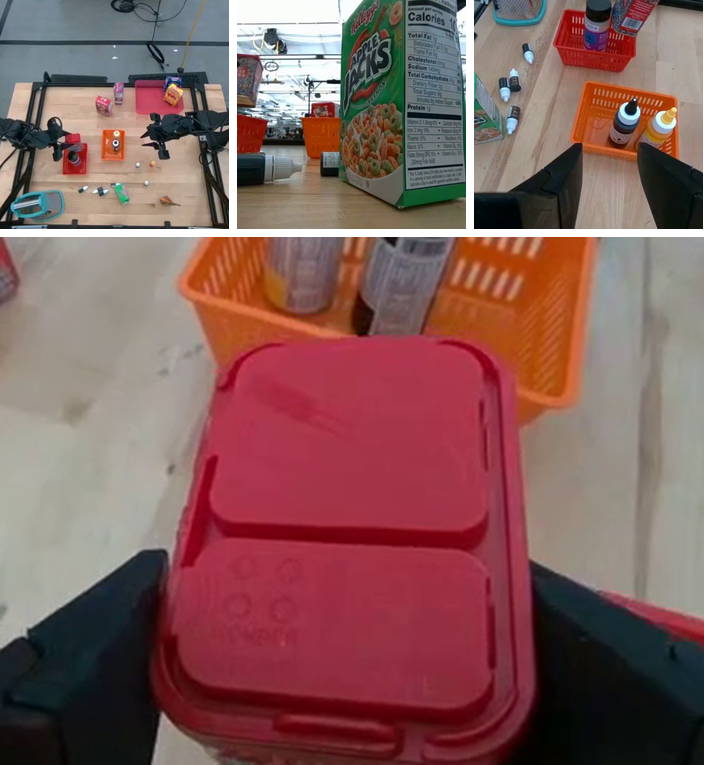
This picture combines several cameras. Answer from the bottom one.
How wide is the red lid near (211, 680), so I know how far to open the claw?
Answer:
5 cm.
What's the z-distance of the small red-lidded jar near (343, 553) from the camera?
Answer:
9 cm.
